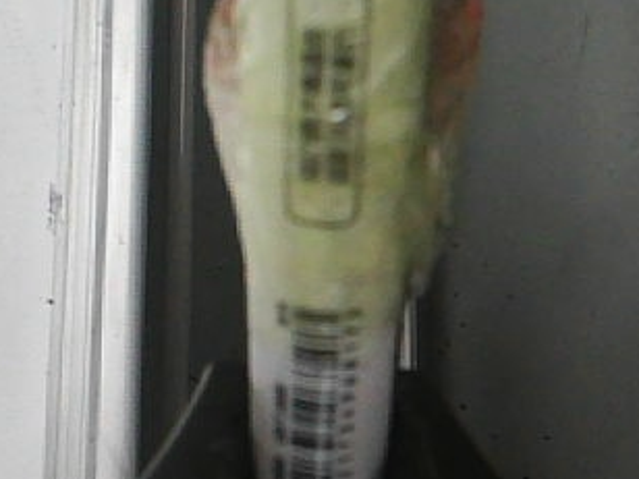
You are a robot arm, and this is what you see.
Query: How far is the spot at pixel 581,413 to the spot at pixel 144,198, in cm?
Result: 75.6 centimetres.
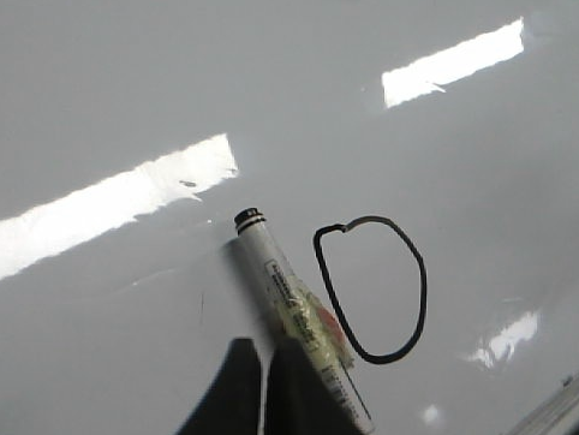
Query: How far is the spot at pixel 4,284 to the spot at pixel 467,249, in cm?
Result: 25.1 centimetres.
